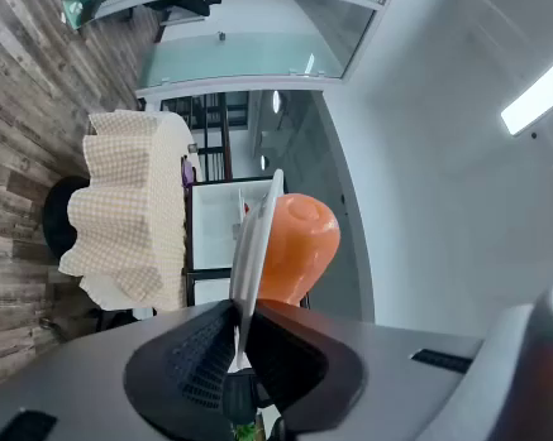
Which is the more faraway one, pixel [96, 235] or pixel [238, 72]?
The more distant is pixel [238, 72].
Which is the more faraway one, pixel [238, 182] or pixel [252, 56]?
The more distant is pixel [252, 56].
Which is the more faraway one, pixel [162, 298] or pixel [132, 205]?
The more distant is pixel [162, 298].
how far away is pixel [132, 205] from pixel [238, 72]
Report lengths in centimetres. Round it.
roughly 183 centimetres
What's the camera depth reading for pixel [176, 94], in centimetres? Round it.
I'd estimate 149 centimetres.
